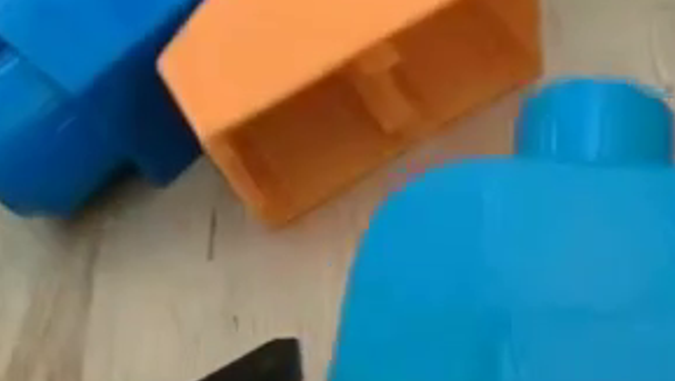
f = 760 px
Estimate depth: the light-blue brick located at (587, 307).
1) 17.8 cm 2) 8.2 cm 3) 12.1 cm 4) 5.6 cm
2
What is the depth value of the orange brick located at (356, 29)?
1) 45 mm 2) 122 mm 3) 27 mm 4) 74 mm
2
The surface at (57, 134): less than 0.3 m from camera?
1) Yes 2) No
1
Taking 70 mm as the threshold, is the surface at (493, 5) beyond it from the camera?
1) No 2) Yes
2
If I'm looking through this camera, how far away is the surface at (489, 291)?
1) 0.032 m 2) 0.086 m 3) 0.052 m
2
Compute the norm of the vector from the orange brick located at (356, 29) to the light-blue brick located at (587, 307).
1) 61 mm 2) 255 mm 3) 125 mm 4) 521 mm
1
